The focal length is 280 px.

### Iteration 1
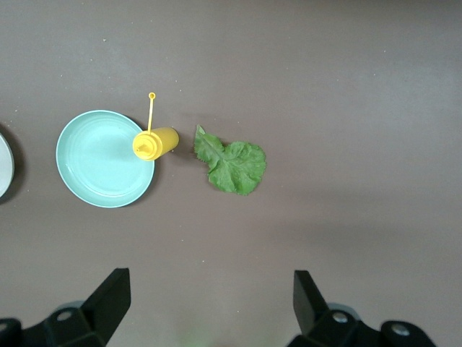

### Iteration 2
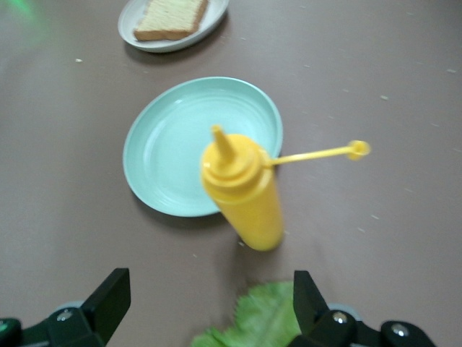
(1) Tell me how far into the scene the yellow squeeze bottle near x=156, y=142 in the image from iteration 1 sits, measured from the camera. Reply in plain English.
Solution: The range from the camera to the yellow squeeze bottle near x=156, y=142 in the image from iteration 1 is 17.0 inches.

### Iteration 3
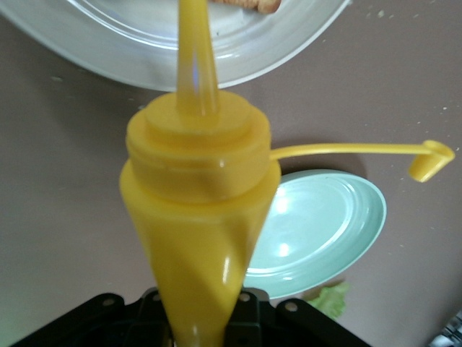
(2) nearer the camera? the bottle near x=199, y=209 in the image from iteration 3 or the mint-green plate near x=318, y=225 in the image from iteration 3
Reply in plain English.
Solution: Depth-wise, of the bottle near x=199, y=209 in the image from iteration 3 and the mint-green plate near x=318, y=225 in the image from iteration 3, the nearer is the bottle.

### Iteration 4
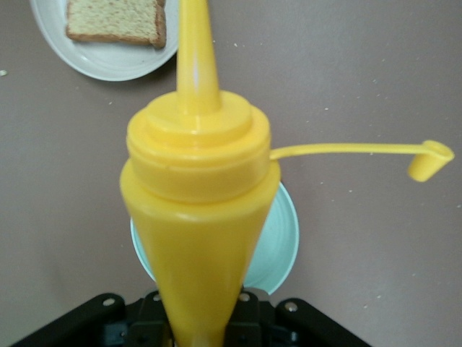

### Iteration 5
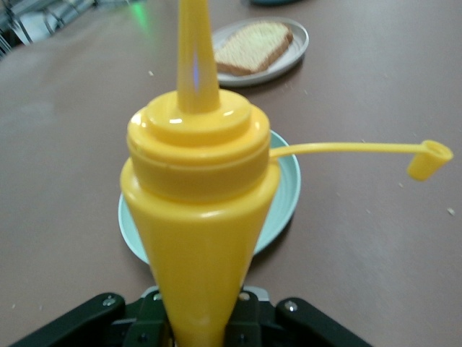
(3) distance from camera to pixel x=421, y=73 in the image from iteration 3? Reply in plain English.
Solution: The distance from the camera to pixel x=421, y=73 in the image from iteration 3 comes out to 8.7 inches.
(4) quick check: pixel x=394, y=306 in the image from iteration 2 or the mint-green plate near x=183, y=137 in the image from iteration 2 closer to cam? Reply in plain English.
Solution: Comparing pixel x=394, y=306 in the image from iteration 2 with the mint-green plate near x=183, y=137 in the image from iteration 2, the nearer to the camera is pixel x=394, y=306 in the image from iteration 2.
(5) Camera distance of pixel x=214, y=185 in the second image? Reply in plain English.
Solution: Pixel x=214, y=185 in the second image appears at a camera distance of 6.5 inches.
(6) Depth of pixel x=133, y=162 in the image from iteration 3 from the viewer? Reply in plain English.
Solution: Relative to the camera, pixel x=133, y=162 in the image from iteration 3 sits at a depth of 4.1 inches.
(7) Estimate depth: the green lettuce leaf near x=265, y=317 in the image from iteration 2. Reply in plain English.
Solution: The green lettuce leaf near x=265, y=317 in the image from iteration 2 lies at roughly 9.9 inches from the camera.
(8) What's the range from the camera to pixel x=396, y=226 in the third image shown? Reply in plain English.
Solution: Pixel x=396, y=226 in the third image shown has a depth from the camera of 14.1 inches.
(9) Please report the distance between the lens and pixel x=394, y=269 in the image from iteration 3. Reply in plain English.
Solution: Pixel x=394, y=269 in the image from iteration 3 appears at a camera distance of 17.2 inches.
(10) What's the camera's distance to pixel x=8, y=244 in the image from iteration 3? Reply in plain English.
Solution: The image puts pixel x=8, y=244 in the image from iteration 3 at a depth of 9.2 inches.
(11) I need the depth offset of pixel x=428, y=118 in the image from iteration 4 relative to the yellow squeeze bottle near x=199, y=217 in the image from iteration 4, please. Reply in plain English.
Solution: Seen from the camera, pixel x=428, y=118 in the image from iteration 4 lies further off than the yellow squeeze bottle near x=199, y=217 in the image from iteration 4 by about 8.8 inches.
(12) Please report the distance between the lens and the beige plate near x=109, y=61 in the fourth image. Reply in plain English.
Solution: The beige plate near x=109, y=61 in the fourth image has a depth from the camera of 12.7 inches.
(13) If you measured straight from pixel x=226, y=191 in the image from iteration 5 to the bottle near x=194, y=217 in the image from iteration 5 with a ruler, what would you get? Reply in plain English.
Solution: A string stretched from pixel x=226, y=191 in the image from iteration 5 to the bottle near x=194, y=217 in the image from iteration 5 would measure 0.4 inches.
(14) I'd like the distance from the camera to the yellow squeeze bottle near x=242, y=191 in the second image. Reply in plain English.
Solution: The yellow squeeze bottle near x=242, y=191 in the second image sits 6.6 inches from the camera.
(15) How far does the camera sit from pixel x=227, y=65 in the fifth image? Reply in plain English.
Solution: In camera coordinates, pixel x=227, y=65 in the fifth image has a depth of 18.0 inches.
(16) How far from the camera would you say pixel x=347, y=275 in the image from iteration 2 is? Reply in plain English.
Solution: Pixel x=347, y=275 in the image from iteration 2 has a depth from the camera of 10.3 inches.
